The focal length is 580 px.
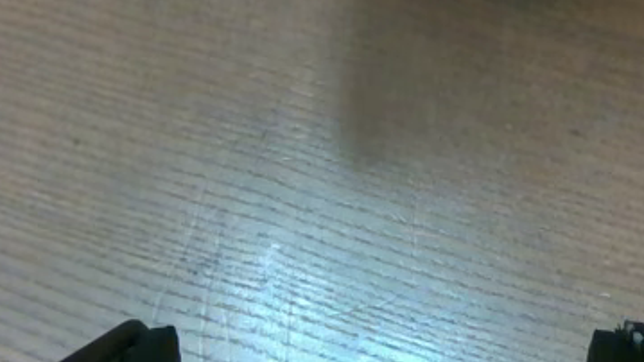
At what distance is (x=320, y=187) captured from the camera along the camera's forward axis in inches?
7.63

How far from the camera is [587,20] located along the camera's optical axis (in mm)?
172

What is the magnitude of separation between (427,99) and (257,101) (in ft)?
0.18

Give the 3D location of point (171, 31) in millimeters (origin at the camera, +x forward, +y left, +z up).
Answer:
(194, 49, 49)

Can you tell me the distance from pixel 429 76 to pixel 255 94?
0.186 feet

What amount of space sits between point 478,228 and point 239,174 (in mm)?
81

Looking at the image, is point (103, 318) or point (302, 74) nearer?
point (302, 74)

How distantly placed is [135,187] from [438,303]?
0.357ft

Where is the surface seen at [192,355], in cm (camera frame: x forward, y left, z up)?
(21.0, 4.4, -6.0)

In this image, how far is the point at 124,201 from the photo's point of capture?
8.08 inches

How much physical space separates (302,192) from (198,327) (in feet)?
0.20

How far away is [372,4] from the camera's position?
0.599 ft

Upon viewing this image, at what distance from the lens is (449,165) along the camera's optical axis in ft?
0.61

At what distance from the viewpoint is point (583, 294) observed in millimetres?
185

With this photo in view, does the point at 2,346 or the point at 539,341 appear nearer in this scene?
the point at 539,341

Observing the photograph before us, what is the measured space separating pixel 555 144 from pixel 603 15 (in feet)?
0.14

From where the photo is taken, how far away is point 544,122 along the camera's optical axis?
17.9cm

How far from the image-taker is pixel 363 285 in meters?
0.20

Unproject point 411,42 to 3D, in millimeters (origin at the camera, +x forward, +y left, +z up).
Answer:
(182, -29, 44)

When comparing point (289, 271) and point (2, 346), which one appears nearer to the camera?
point (289, 271)

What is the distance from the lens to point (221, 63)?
19.3cm
